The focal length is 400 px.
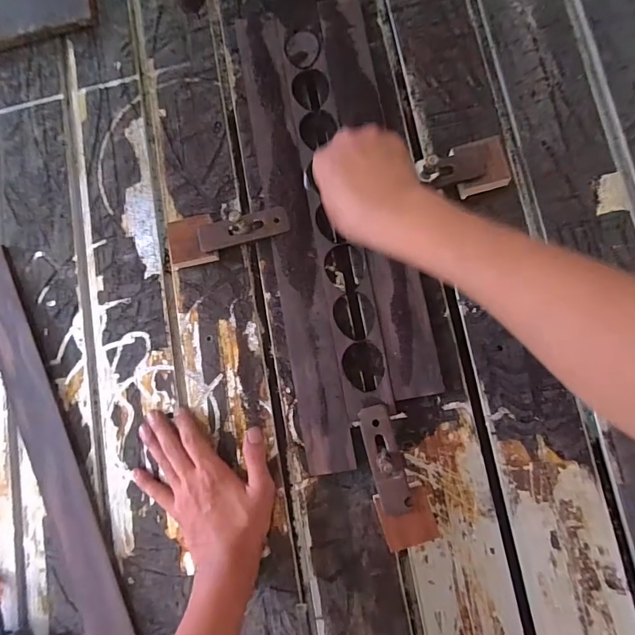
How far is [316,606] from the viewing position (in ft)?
1.27

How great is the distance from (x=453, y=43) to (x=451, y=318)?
0.31 m

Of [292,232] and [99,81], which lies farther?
[99,81]

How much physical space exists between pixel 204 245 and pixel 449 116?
30.3 centimetres

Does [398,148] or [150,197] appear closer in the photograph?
[398,148]

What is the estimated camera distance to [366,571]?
1.263 ft

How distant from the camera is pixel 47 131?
19.31 inches

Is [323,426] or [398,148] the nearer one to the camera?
[398,148]

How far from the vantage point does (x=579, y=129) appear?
417 millimetres

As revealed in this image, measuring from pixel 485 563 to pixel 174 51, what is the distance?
26.03 inches

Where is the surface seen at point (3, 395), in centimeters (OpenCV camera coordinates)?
(-35.5, 8.9, 44.8)

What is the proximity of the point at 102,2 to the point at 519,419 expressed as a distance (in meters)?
0.70

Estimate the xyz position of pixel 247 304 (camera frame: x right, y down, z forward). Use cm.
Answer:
(-7.6, -1.4, 43.6)

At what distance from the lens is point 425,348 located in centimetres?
39.8

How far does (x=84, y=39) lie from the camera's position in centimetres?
50.0

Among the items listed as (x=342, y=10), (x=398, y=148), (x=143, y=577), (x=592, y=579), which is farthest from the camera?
(x=342, y=10)

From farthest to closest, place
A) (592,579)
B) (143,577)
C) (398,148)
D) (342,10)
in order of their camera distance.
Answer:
(342,10) > (143,577) > (592,579) > (398,148)

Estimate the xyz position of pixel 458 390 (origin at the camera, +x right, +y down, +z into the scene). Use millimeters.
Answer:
(142, 73, 401)

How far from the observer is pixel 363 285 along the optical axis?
413 millimetres

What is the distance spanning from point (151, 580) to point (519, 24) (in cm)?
71.5

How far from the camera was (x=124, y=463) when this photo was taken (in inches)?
16.68

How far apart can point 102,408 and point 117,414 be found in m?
0.02

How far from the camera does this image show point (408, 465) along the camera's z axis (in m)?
0.40
